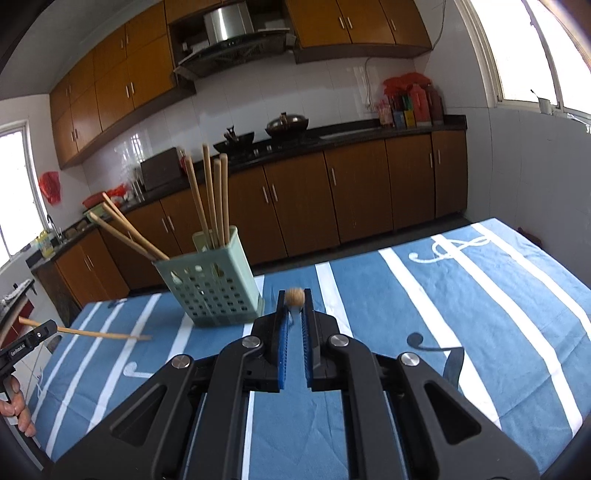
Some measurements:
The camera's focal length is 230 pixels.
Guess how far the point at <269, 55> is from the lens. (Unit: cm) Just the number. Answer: 138.8
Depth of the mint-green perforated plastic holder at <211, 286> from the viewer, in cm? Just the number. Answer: 30.4
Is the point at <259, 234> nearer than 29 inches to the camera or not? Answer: no
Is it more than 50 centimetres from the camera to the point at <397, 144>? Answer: yes
